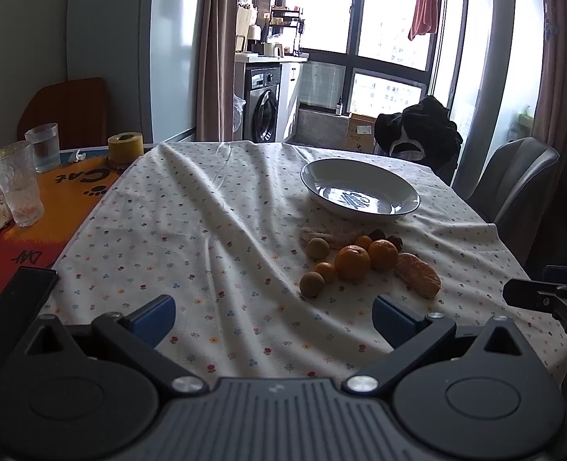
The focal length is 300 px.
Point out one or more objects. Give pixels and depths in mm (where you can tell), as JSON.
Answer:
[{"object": "yellow tape roll", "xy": [126, 145], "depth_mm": 541}, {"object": "black phone", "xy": [10, 311]}]

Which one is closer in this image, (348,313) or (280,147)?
(348,313)

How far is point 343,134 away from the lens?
9.163 ft

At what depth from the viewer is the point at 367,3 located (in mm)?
2149

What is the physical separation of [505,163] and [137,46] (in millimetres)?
1615

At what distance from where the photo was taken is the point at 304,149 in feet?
2.309

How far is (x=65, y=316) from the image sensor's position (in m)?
0.238

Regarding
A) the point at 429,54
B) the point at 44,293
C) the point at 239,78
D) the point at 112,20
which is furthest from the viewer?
the point at 429,54

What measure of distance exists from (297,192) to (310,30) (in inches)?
110.79

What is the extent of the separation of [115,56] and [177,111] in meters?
0.373

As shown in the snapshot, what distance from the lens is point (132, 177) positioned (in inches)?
19.00

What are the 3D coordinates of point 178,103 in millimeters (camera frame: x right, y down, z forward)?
(-444, -539, 1128)

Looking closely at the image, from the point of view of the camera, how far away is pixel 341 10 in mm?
2303

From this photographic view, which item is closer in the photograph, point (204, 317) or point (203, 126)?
point (204, 317)

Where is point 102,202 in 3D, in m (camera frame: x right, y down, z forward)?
(-0.287, -0.044, 0.409)

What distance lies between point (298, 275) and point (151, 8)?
3.409 ft

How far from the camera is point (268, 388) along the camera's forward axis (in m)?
0.058

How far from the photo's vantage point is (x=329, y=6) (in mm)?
2317
